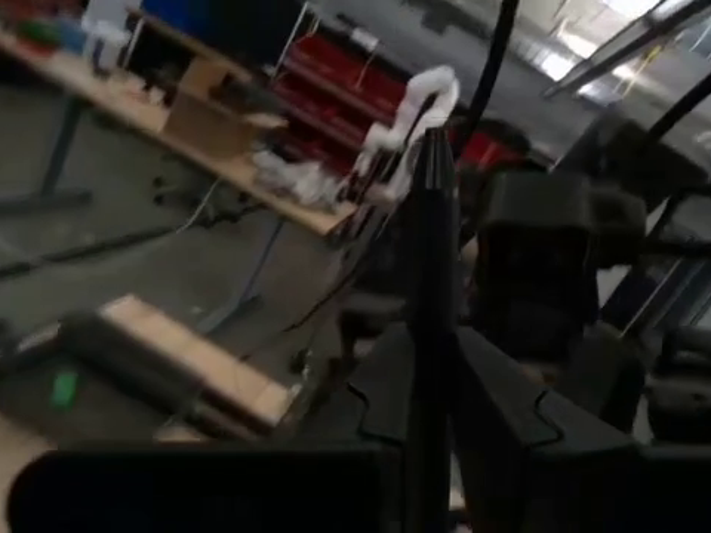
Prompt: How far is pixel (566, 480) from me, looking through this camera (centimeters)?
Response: 4.7 centimeters

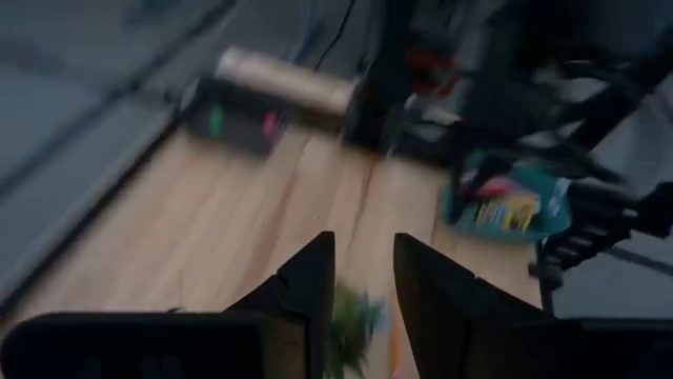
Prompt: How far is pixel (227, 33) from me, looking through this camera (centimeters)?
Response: 248.3 centimeters

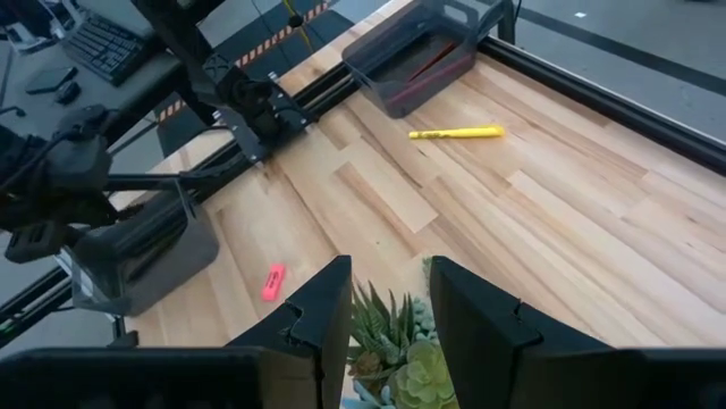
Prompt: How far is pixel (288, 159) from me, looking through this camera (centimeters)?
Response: 64.0 centimeters

